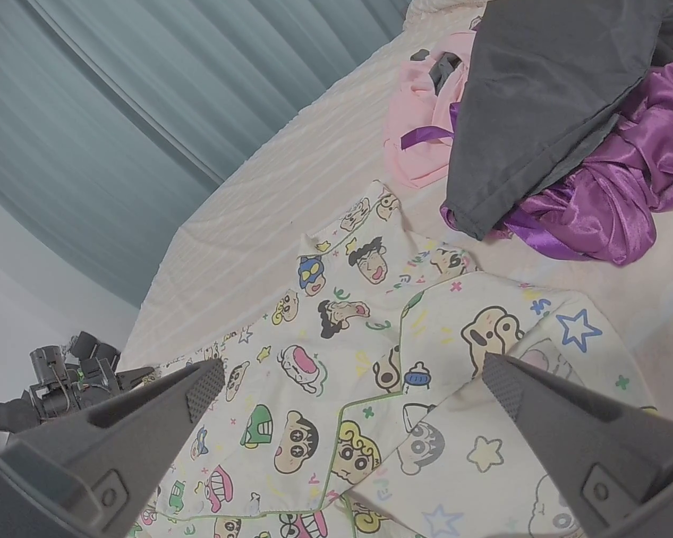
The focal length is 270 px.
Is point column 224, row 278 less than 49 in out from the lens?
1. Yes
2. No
1
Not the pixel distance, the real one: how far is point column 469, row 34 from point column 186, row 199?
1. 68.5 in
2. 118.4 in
1
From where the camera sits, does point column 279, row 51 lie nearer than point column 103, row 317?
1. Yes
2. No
1
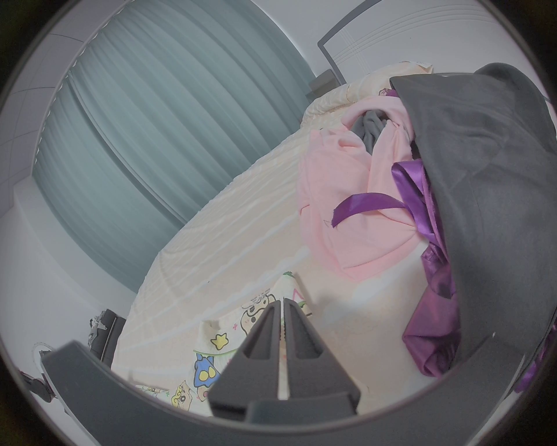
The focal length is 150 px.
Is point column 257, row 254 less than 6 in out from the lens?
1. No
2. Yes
1
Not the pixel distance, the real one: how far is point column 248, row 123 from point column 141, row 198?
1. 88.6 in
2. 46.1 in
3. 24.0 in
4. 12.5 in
2
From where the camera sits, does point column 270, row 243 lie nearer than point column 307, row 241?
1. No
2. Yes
1
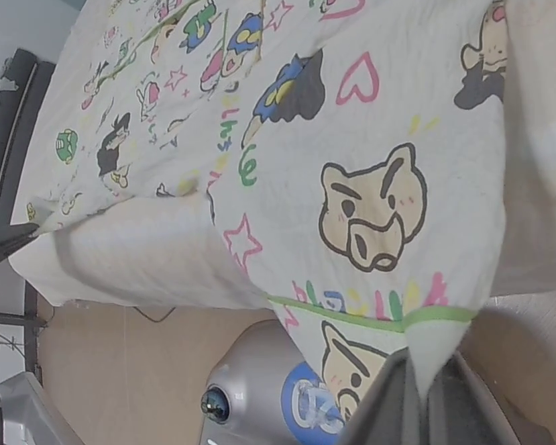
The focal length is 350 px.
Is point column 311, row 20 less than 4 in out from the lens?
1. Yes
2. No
2
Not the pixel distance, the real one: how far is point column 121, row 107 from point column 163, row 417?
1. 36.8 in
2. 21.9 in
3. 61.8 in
1
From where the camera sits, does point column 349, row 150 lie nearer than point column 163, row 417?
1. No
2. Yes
2
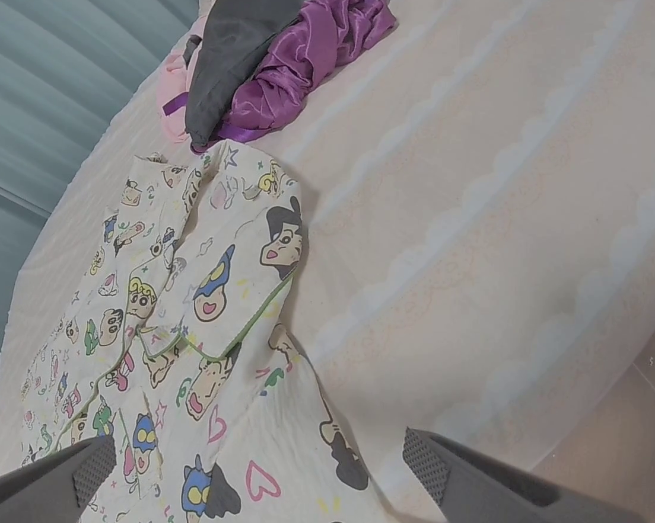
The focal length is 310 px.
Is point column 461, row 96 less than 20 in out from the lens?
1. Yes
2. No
1
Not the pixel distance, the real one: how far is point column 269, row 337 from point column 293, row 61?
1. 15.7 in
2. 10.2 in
2
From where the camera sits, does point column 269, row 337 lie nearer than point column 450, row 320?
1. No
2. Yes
1
